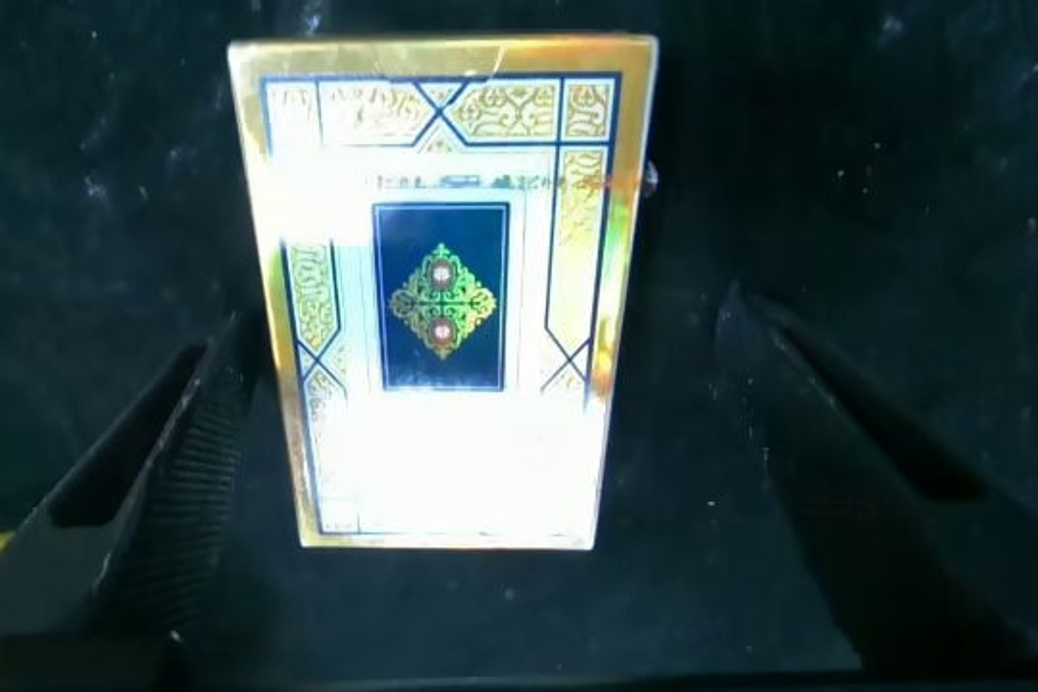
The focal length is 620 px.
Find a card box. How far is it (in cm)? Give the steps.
Pixel: (446, 316)
Edges: (266, 292), (623, 292)
Span in pixels = 623 - 266 = 357 px
Real span ≈ 5.9 cm
Depth = focal length * real span / span in pixels = 620 * 5.9 / 357 = 10.2 cm
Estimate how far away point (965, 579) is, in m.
0.063
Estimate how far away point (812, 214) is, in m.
0.113
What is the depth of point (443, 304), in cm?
10.4
